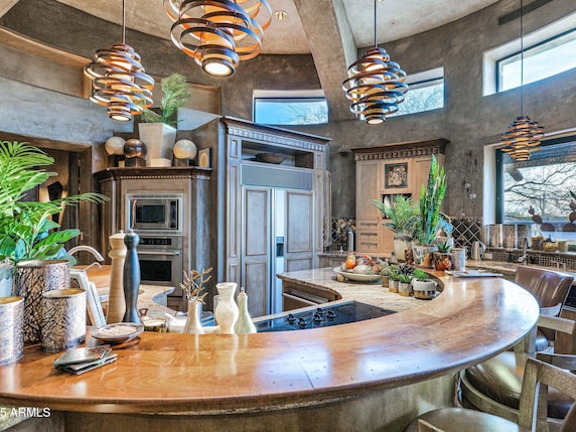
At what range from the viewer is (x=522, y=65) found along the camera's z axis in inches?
188

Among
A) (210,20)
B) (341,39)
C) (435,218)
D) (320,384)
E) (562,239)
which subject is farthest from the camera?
(341,39)

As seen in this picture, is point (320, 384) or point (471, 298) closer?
point (320, 384)

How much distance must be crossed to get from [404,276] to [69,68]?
20.2 feet

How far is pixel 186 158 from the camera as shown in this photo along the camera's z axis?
5.28 meters

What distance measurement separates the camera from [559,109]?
165 inches

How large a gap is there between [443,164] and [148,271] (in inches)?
196

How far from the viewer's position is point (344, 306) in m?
2.44

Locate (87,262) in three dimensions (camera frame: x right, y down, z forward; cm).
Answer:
(-348, 80, 604)

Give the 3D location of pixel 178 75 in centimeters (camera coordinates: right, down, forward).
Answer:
(-188, -243, 596)

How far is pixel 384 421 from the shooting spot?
124 centimetres

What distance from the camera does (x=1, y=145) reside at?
3.62 feet

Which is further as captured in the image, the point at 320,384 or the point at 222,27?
the point at 222,27

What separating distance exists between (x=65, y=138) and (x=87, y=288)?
5118 millimetres

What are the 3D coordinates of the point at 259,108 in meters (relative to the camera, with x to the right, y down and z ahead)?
(-0.57, -2.18, 6.92)

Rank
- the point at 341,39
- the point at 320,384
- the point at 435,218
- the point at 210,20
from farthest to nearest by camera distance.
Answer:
the point at 341,39, the point at 435,218, the point at 210,20, the point at 320,384

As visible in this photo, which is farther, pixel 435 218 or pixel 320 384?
pixel 435 218

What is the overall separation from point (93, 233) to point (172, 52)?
3.54 m

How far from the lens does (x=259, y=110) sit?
691 centimetres

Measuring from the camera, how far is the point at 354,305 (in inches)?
96.6

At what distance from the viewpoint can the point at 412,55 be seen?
6.06 m

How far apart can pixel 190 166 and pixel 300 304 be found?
9.48ft

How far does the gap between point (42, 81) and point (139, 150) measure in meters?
1.91
